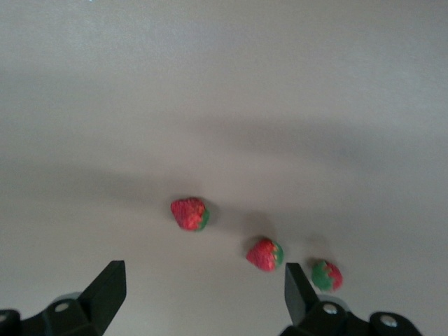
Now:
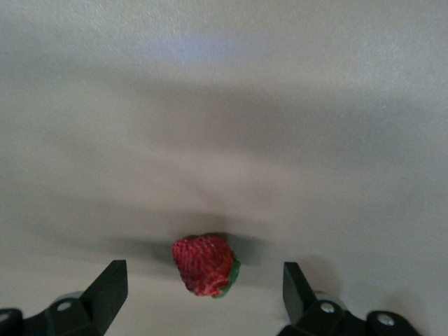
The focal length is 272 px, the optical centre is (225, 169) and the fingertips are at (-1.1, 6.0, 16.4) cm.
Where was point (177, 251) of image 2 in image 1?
[173, 207]
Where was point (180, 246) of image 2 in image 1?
[175, 204]
